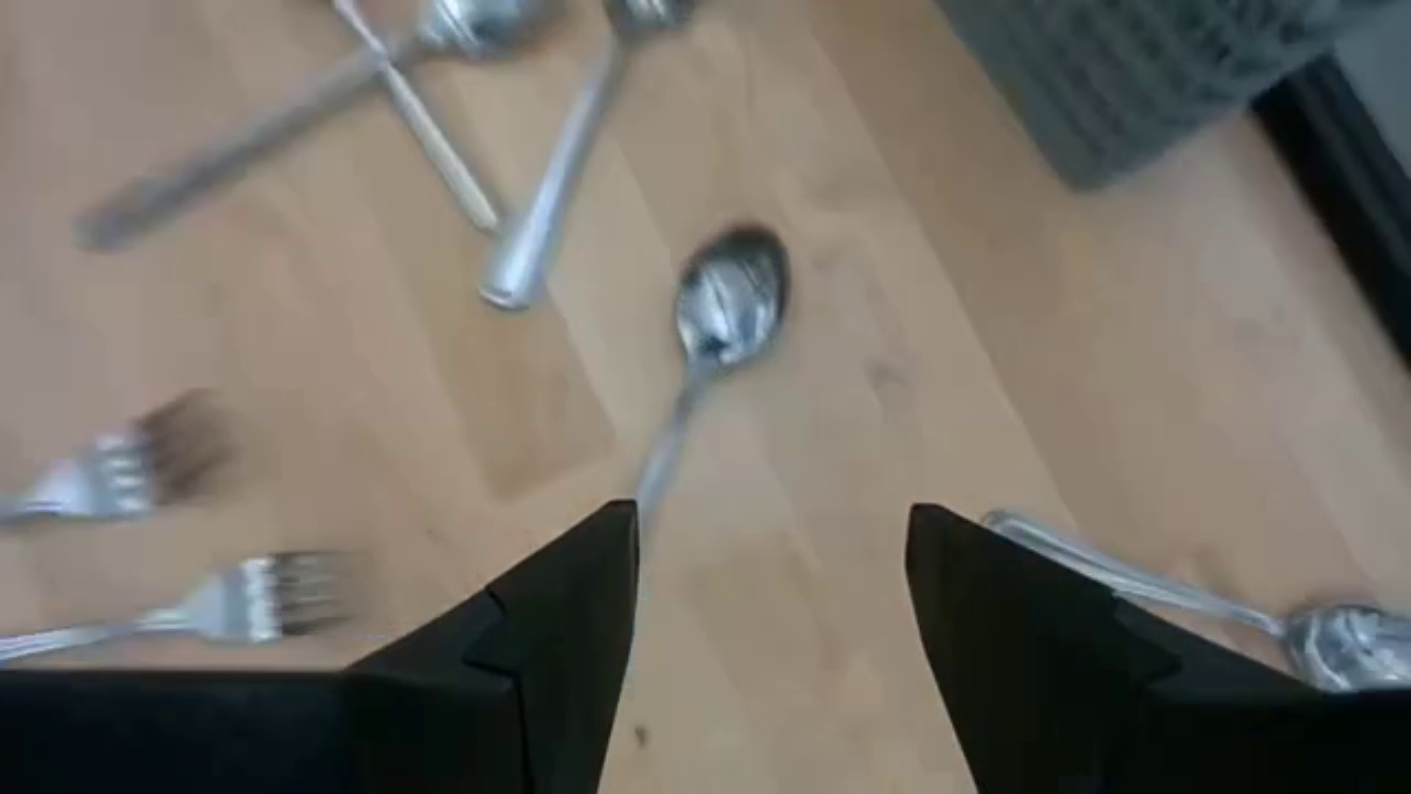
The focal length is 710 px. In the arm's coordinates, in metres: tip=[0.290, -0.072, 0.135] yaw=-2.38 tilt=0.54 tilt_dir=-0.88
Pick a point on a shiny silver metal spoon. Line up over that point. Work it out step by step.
Shiny silver metal spoon: pixel (713, 356)
Spot straight below the gripper: (722, 526)
Gap right in the image ≈ -0.004 m
Gap up in the image ≈ 0.061 m
Image right, in the arm's axes = (cos(yaw), sin(yaw)) = (cos(-2.38), sin(-2.38)) = (-0.724, -0.690)
Image up, in the arm's axes = (-sin(yaw), cos(yaw)) = (0.690, -0.724)
Move = gap right × image right + gap up × image up = -0.004 × (-0.724, -0.690) + 0.061 × (0.690, -0.724) = (0.045, -0.041) m
Target = tip + move = (0.290, -0.072) + (0.045, -0.041) = (0.335, -0.113) m
Length of the move = √(0.045² + (-0.041)²) = 0.061 m
Lined up to begin with (within 0.02 m)? 0.061 ≥ 0.02, so no
